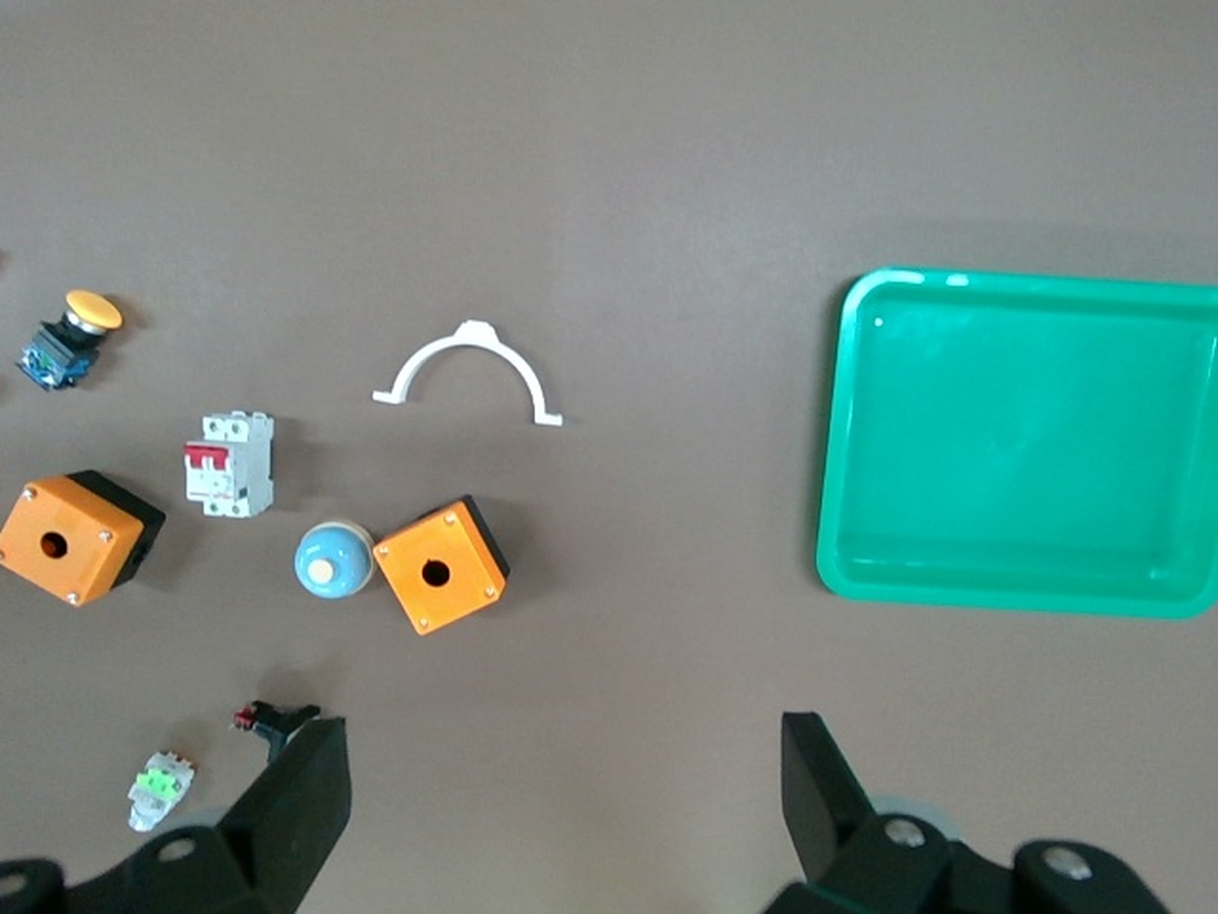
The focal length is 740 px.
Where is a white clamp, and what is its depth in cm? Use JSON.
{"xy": [476, 334], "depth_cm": 58.1}
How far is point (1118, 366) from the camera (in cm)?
58.5
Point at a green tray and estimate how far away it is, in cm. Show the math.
Position in the image: (1021, 461)
Endpoints: (1015, 607), (1036, 276)
Apparent span = sqrt((1036 - 1015)^2 + (607 - 276)^2) = 332 px
True span ≈ 26.0 cm
Depth = focal length * true span / apparent span = 740 * 26.0 / 332 = 58.0 cm
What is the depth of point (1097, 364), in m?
0.58
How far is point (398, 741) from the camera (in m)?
0.65
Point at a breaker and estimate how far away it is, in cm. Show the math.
Position in the image: (231, 461)
Endpoints: (229, 414), (229, 516)
Apparent span = 516 - 414 = 102 px
True span ≈ 7.9 cm
Depth = focal length * true span / apparent span = 740 * 7.9 / 102 = 57.3 cm
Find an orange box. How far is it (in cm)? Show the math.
Position in the image: (446, 570)
Endpoints: (396, 593), (493, 540)
Apparent span = sqrt((493 - 396)^2 + (593 - 540)^2) = 111 px
True span ≈ 8.3 cm
Depth = focal length * true span / apparent span = 740 * 8.3 / 111 = 55.3 cm
